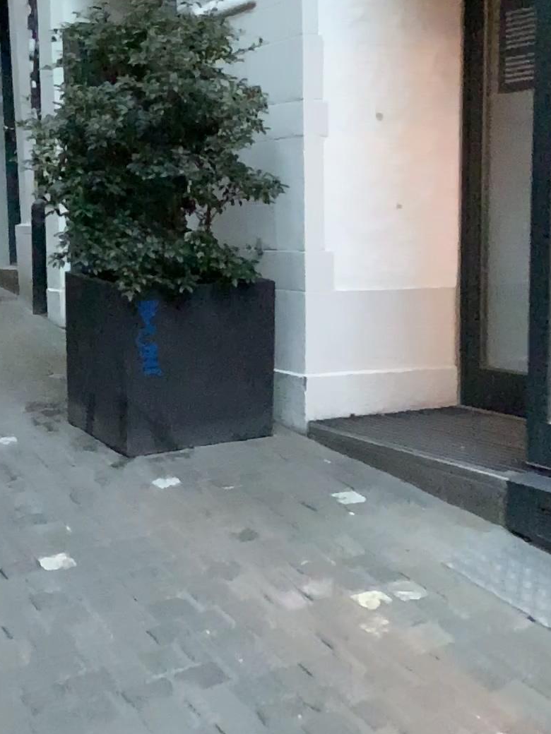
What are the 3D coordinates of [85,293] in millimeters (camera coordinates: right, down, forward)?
(-716, -278, 4233)

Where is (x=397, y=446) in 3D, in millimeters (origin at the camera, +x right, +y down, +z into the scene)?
(421, 275, 3873)

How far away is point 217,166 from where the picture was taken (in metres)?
3.88

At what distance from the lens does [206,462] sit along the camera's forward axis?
3908 mm

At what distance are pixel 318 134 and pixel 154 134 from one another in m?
0.65

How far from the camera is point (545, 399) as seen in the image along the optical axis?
10.7 feet

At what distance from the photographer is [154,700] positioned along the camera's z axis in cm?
237

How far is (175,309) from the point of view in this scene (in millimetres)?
3992

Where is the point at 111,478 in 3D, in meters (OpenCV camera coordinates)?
(-0.54, 0.37, 3.73)

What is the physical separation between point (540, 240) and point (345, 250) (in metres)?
1.23

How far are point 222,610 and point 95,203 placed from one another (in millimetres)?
1743

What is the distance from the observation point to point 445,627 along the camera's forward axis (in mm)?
2697

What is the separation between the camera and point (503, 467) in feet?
11.4

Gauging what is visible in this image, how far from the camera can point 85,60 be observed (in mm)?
3876

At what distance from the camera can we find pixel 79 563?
3.05 meters
